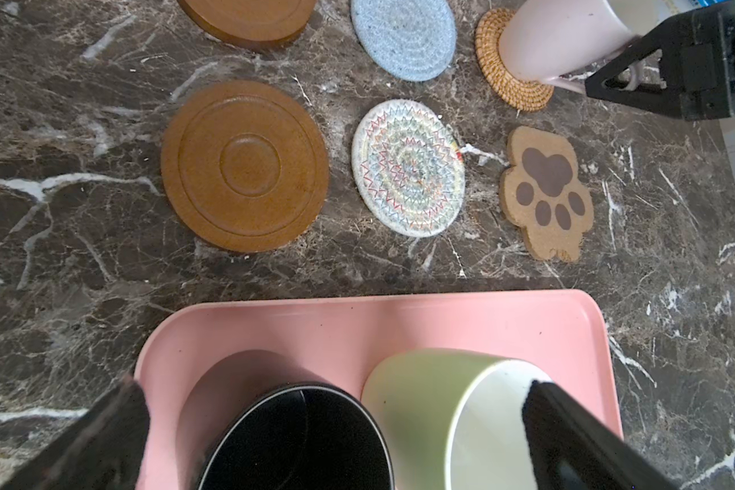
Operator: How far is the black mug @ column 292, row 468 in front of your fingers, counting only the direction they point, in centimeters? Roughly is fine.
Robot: Around 7 centimeters to go.
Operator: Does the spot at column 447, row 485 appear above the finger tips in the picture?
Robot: No.
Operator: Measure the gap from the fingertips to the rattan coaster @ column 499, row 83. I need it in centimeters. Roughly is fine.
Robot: Around 35 centimeters, I'd say.
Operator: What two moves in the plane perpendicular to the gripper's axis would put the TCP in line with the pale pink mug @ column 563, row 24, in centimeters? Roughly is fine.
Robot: The gripper should go 18 centimeters to the right and 6 centimeters up.
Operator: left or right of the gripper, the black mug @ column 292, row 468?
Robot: The answer is left.
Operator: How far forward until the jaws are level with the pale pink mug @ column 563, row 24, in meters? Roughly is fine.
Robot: Around 0.27 meters forward.
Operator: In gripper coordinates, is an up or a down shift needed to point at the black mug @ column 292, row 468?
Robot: For pointing at the black mug @ column 292, row 468, the required vertical shift in the tool frame is down.
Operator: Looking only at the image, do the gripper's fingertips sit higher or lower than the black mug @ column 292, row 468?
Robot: In the image, the gripper's fingertips appear higher than the black mug @ column 292, row 468.
